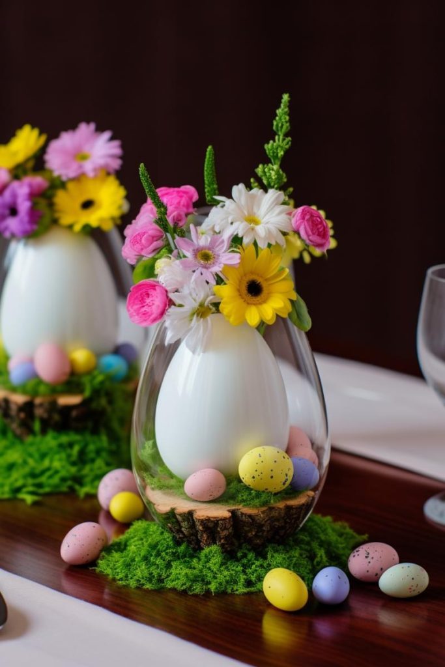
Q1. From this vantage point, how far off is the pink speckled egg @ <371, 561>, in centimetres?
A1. About 99.2 centimetres

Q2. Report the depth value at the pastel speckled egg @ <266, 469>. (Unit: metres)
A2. About 0.977 metres

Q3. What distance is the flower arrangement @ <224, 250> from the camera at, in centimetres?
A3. About 96.6 centimetres

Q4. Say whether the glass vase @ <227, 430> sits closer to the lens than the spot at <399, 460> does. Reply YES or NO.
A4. YES

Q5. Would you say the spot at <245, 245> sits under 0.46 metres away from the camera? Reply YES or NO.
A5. NO

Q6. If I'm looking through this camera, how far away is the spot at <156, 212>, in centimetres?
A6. About 99.1 centimetres

